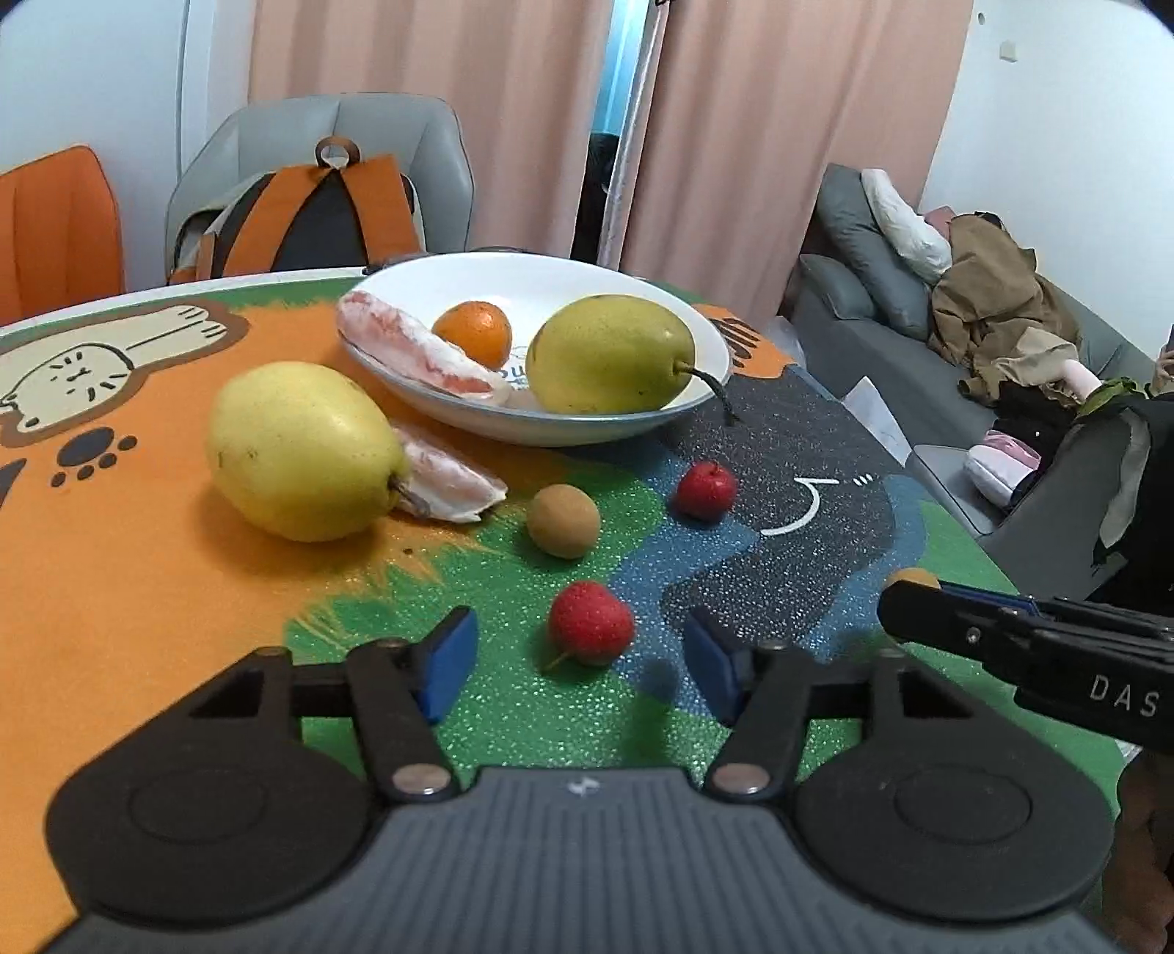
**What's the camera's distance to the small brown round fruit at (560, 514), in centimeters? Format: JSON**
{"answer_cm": 19}

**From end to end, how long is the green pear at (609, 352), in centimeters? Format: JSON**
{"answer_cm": 7}

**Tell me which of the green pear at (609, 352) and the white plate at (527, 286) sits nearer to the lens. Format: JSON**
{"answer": "green pear"}

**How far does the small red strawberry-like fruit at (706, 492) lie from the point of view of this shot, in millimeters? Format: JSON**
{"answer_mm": 221}

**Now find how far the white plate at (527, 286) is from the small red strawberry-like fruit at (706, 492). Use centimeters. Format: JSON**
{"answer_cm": 20}

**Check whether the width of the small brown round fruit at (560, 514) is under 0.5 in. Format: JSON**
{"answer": false}

